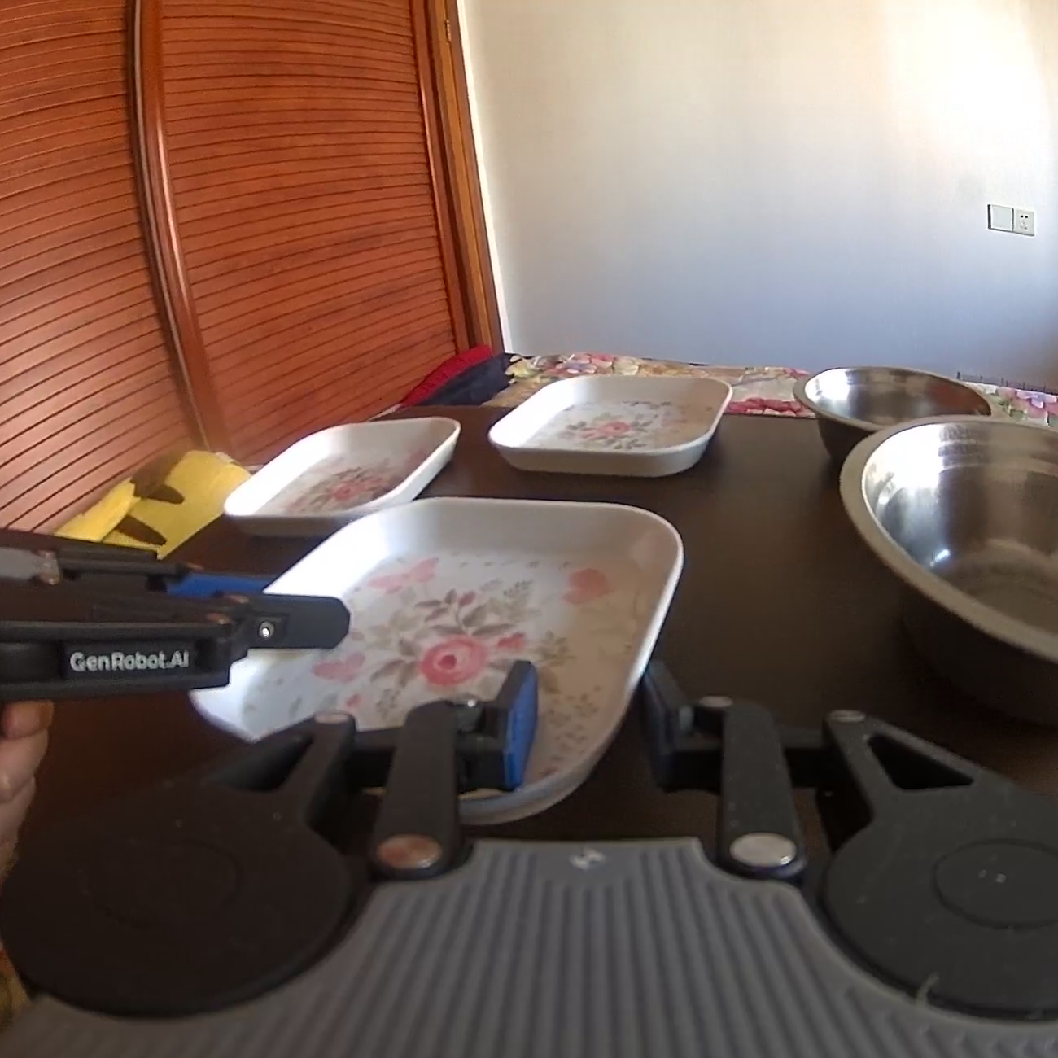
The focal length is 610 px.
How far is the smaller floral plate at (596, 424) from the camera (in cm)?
41.1
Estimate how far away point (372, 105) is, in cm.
92.8
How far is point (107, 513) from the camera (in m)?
0.59
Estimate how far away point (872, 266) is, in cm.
170.5
